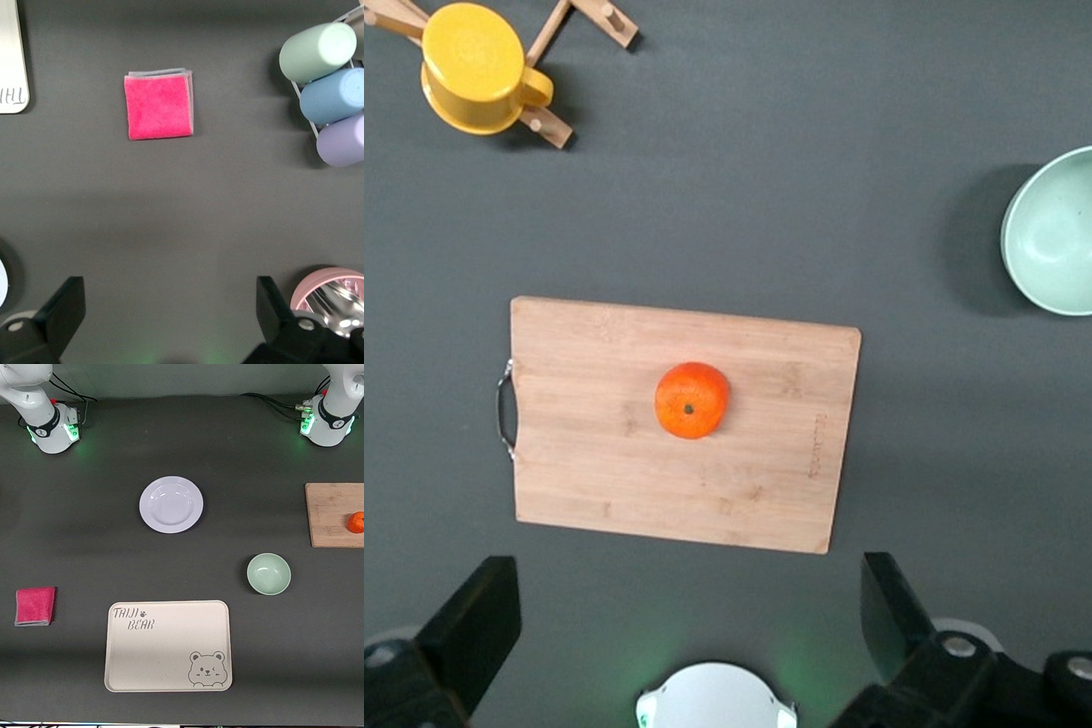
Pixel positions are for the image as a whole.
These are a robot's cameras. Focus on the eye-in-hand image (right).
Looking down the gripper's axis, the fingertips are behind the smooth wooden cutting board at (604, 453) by 0.428 metres.
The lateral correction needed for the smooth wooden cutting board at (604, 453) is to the left.
